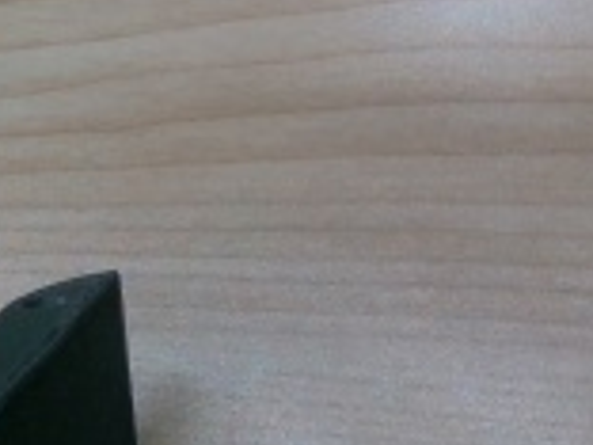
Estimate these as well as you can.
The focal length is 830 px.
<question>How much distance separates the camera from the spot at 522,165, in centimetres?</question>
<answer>The spot at 522,165 sits about 12.0 centimetres away.</answer>
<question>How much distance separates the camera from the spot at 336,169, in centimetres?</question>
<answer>The spot at 336,169 sits about 12.2 centimetres away.</answer>
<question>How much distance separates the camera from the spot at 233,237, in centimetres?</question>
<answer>The spot at 233,237 sits about 11.8 centimetres away.</answer>
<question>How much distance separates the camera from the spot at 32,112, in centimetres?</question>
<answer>The spot at 32,112 sits about 13.3 centimetres away.</answer>
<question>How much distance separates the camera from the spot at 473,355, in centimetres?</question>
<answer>The spot at 473,355 sits about 10.5 centimetres away.</answer>
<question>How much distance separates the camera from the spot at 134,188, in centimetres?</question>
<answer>The spot at 134,188 sits about 12.4 centimetres away.</answer>
